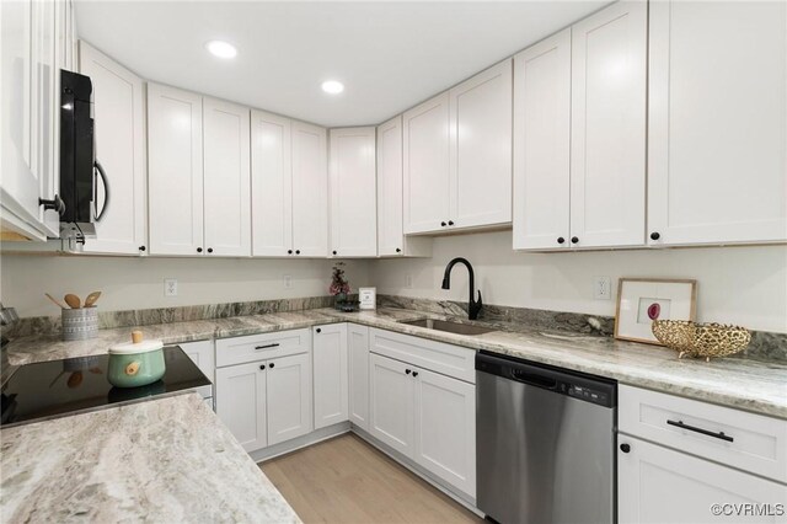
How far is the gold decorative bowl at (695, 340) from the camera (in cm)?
137.7
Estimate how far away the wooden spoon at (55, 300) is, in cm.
207.3
